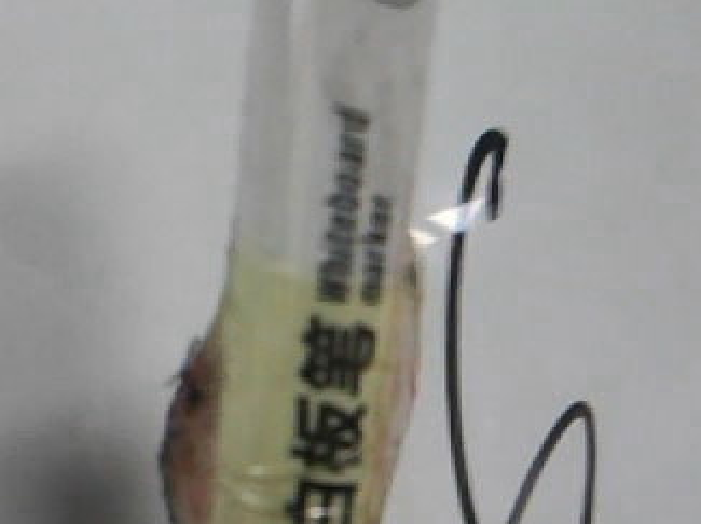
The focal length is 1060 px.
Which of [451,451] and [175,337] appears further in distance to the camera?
[451,451]

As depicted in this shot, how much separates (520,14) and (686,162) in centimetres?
4.9

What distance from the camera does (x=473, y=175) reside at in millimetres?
172

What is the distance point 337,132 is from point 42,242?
5.8 centimetres

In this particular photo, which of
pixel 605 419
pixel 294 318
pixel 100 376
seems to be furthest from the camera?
pixel 605 419

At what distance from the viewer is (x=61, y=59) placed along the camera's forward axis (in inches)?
5.27

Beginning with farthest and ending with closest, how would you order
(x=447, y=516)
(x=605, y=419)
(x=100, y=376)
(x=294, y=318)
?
(x=605, y=419) → (x=447, y=516) → (x=100, y=376) → (x=294, y=318)

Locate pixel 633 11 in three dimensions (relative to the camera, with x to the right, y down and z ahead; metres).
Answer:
(0.049, -0.043, 0.193)

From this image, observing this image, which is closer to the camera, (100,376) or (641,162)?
(100,376)

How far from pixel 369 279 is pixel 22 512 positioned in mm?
68

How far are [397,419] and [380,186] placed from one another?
0.079 ft

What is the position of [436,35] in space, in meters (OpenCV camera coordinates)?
(0.013, -0.035, 0.168)

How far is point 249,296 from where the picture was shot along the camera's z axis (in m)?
0.09

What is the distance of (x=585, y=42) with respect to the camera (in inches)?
7.33

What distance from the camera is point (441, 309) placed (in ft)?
0.56

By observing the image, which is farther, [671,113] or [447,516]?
[671,113]

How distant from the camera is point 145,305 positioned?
140 millimetres

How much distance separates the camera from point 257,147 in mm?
123

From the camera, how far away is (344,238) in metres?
0.09

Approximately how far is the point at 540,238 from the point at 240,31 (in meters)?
0.06

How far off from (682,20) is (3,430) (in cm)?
14.2

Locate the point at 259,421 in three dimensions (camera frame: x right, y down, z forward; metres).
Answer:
(-0.008, 0.014, 0.091)

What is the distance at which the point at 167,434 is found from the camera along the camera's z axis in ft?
0.36
